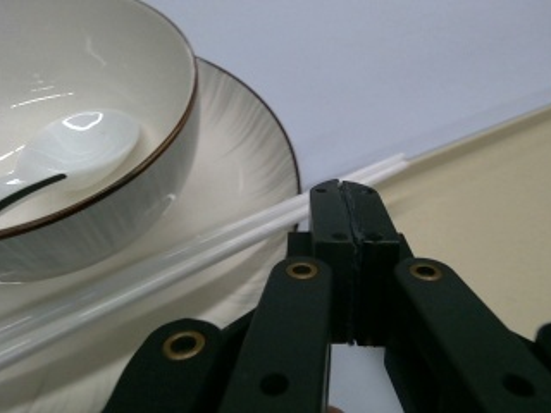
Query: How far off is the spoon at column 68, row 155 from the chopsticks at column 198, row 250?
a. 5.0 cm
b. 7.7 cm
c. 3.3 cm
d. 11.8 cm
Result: b
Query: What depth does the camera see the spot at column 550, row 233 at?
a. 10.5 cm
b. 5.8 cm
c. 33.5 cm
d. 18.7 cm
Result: d
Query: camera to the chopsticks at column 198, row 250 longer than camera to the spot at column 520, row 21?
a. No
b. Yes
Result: a
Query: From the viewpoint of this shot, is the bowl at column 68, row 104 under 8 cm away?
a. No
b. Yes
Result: a
